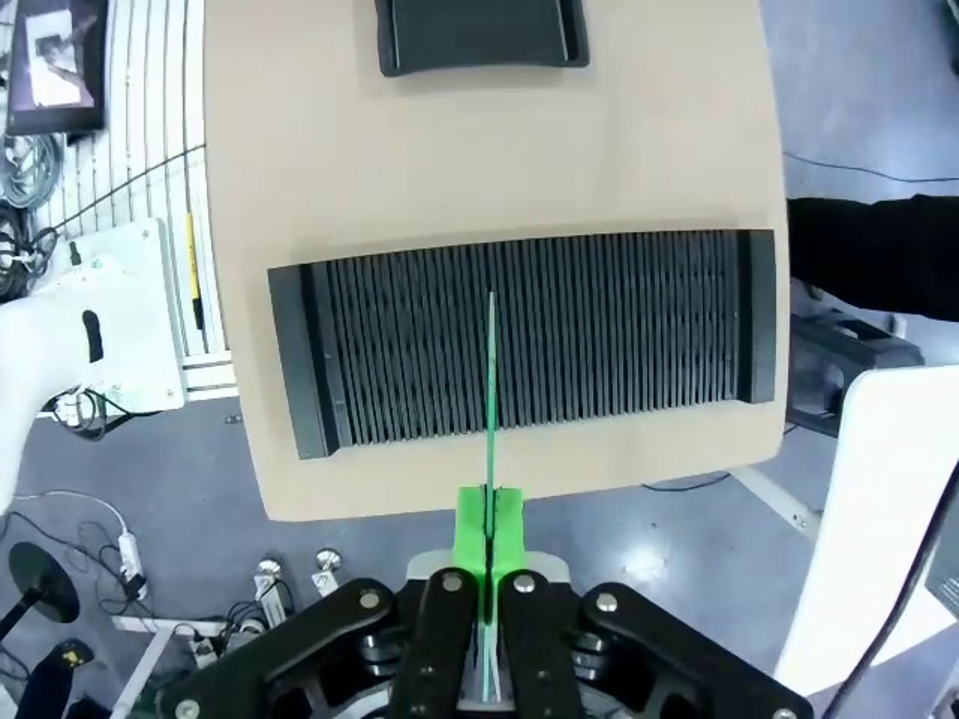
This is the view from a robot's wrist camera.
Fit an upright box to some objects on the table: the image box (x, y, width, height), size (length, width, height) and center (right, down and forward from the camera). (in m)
1. black slotted rack: [270, 231, 506, 227]; [0.476, 0.175, 0.046]; [0.060, -0.023, 0.494] m

